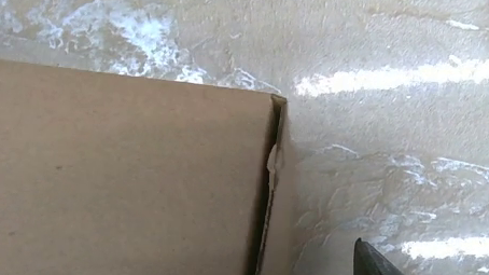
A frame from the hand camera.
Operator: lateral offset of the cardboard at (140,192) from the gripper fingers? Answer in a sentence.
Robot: The left/right displacement of the cardboard at (140,192) relative to the tool tip is 0.034 metres left.
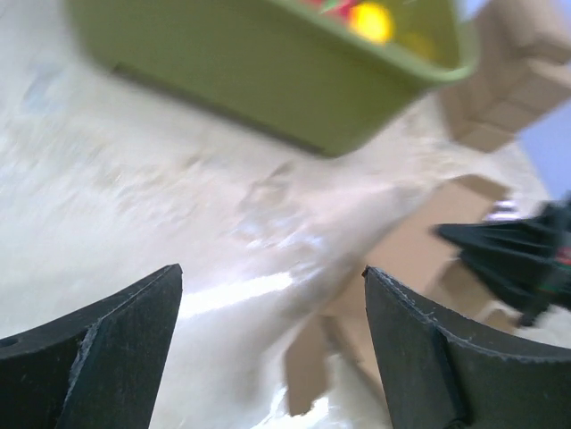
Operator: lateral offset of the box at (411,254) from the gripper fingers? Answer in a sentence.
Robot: The left/right displacement of the box at (411,254) relative to the tool tip is 0.106 metres right.
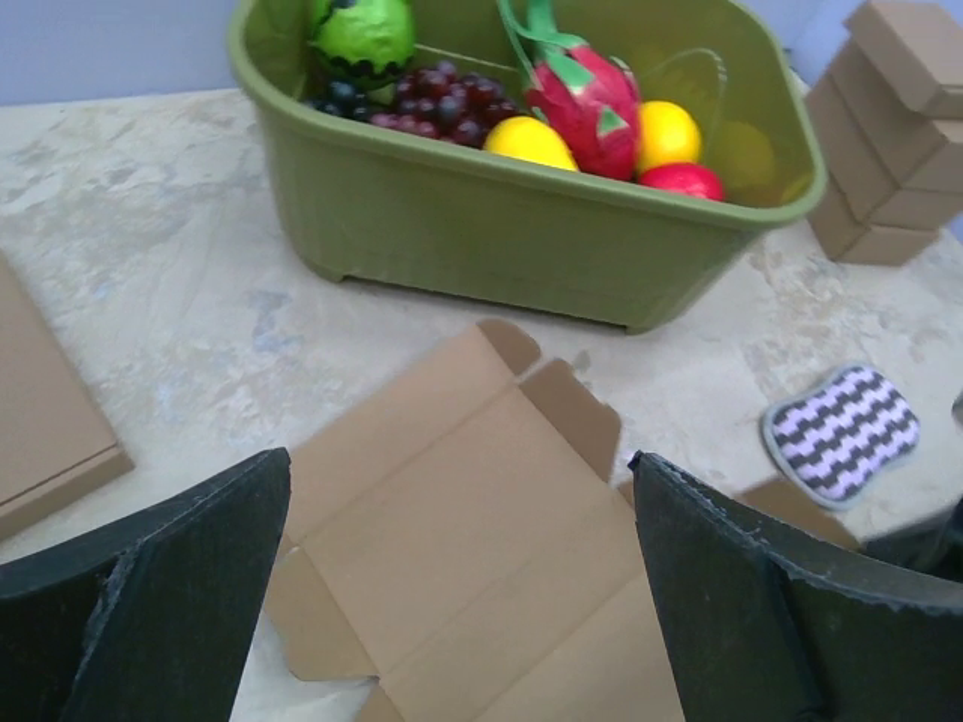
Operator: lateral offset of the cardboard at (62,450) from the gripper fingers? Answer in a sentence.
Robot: The left/right displacement of the cardboard at (62,450) relative to the tool tip is 0.230 metres left.
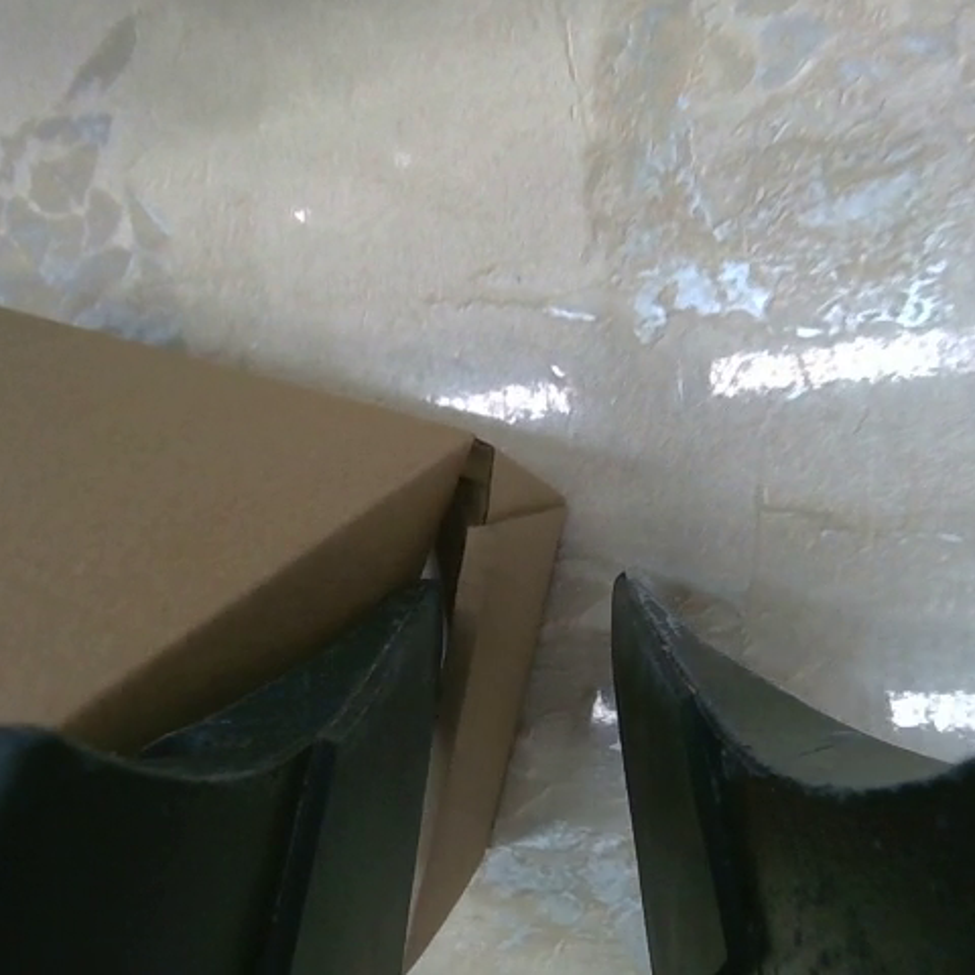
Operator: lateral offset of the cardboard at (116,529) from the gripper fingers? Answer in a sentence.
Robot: The left/right displacement of the cardboard at (116,529) relative to the tool tip is 0.057 metres left.
